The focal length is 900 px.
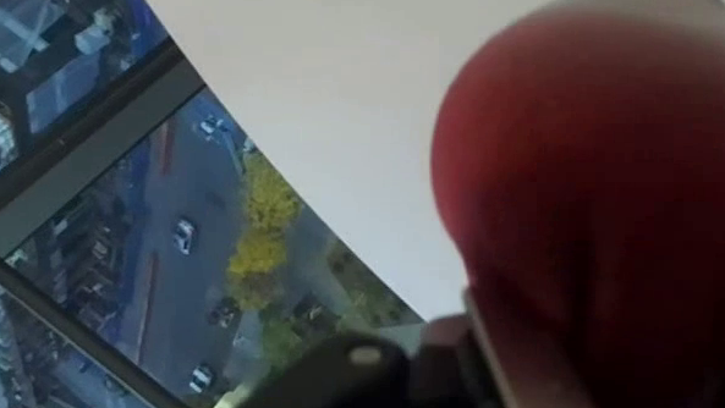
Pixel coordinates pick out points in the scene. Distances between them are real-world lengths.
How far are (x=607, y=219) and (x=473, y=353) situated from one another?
25 millimetres

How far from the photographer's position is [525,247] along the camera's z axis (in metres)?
0.121

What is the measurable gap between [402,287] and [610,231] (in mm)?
381

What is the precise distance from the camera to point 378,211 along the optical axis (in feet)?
1.483

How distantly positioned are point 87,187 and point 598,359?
1.551 m

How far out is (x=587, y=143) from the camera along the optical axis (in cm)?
11.5

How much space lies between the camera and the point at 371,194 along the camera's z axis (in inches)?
17.46

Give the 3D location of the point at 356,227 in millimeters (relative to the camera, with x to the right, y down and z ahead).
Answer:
(-3, 13, 477)

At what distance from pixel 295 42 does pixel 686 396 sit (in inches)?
11.59

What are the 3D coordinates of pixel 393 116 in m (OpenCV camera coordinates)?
(0.013, -0.038, 0.386)

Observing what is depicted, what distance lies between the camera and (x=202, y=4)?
1.344 ft

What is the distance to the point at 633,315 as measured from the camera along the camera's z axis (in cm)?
11.8

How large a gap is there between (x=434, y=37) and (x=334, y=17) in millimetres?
48

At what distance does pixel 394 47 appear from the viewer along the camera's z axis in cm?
35.4

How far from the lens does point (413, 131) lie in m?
0.385

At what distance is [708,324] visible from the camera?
0.117 m

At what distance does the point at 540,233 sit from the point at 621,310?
1.5 centimetres

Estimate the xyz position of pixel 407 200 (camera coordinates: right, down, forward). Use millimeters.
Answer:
(22, -2, 428)
